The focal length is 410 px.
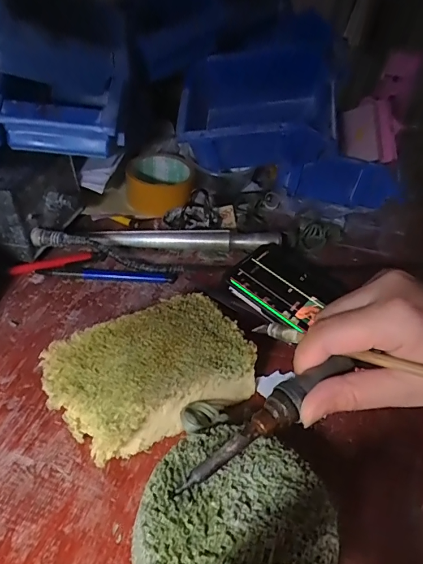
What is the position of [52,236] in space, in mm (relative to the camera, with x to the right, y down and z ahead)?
(-155, -45, 397)

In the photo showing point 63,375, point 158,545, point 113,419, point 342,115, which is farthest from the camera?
point 342,115

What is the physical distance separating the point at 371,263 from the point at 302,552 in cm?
34.4

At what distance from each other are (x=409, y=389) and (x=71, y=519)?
0.209 m

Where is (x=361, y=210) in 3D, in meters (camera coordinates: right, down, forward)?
(0.205, -0.098, 0.557)

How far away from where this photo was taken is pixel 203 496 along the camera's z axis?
0.701 ft

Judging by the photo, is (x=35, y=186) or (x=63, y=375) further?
(x=35, y=186)

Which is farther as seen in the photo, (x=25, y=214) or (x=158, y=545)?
(x=25, y=214)

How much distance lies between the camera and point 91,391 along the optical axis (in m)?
0.268

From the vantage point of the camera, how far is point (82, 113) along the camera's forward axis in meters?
0.380

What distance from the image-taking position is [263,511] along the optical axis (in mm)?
210

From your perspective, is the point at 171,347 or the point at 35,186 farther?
the point at 35,186

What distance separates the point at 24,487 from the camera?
9.95 inches

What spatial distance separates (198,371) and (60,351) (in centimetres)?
10.2

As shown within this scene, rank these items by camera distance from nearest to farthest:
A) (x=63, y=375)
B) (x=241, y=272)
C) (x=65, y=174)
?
(x=63, y=375) → (x=241, y=272) → (x=65, y=174)

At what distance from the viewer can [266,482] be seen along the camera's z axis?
0.221 m

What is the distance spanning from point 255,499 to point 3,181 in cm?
34.1

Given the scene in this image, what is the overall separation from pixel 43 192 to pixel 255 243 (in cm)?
23.0

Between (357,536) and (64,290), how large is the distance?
31.2 centimetres

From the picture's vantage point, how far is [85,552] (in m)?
0.228

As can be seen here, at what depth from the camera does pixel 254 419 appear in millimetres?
220

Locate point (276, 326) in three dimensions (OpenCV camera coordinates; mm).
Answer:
(43, 29, 269)

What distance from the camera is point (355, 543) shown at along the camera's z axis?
0.240m
